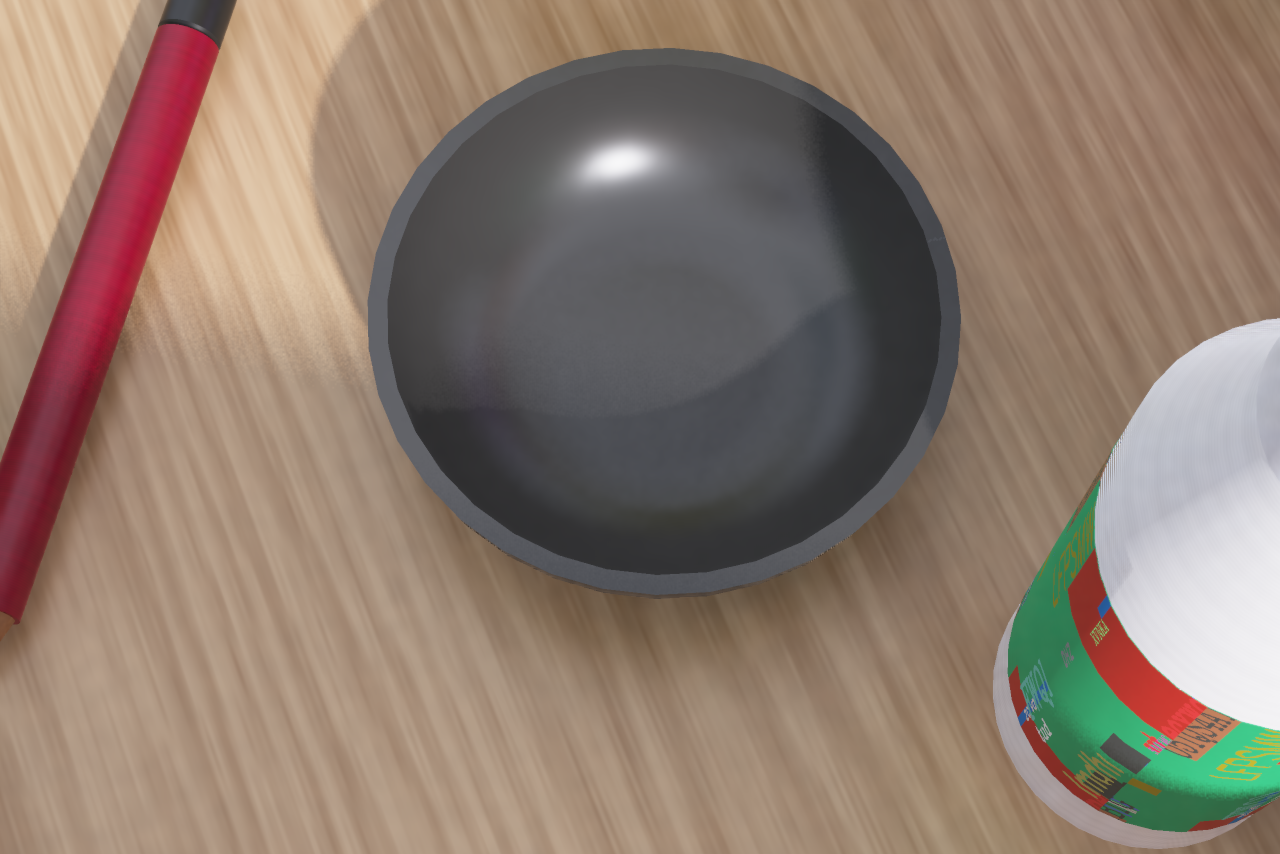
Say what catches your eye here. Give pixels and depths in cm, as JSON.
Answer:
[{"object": "bowl", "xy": [664, 322], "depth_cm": 36.2}]

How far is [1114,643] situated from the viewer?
0.27 m

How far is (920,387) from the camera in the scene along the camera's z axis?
1.119 ft

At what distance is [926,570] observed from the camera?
0.35 meters

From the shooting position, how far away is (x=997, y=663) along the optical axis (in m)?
0.34

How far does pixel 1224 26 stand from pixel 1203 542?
16.9 centimetres

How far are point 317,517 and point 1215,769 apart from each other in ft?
0.48

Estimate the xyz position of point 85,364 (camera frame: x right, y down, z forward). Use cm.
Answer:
(-8.8, -1.0, 35.3)

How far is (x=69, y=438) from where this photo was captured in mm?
350

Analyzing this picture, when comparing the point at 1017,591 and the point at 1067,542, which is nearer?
the point at 1067,542

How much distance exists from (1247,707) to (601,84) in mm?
152

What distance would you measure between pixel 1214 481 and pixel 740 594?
121mm

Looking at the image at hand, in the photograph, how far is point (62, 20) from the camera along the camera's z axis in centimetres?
38.5

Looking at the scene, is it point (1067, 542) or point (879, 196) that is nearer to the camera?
point (1067, 542)

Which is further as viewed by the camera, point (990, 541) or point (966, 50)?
point (966, 50)

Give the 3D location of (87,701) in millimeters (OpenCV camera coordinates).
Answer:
(-85, 42, 344)

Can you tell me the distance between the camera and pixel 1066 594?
287 millimetres

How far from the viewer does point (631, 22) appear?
15.18 inches
